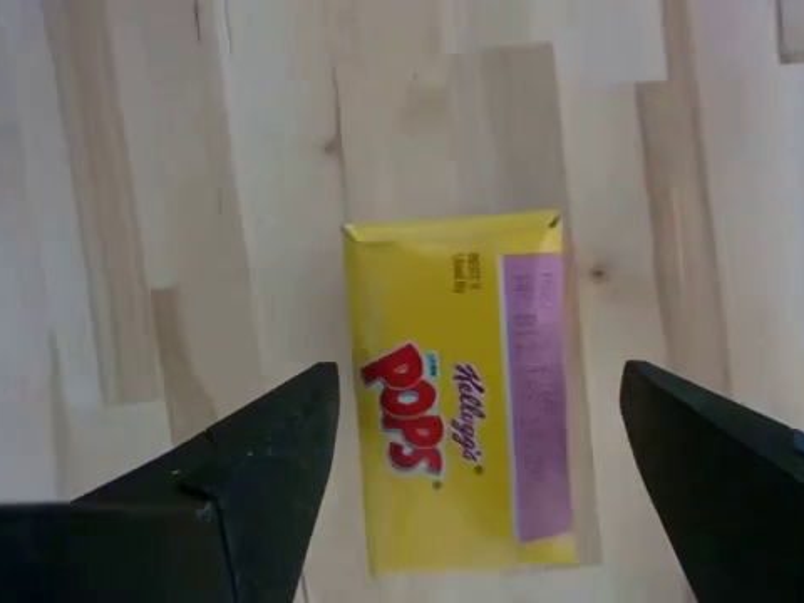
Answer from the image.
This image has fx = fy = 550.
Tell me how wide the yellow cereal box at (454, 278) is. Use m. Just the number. 0.039
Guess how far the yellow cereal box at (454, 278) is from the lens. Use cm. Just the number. 9.9
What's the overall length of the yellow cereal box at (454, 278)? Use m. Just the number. 0.066
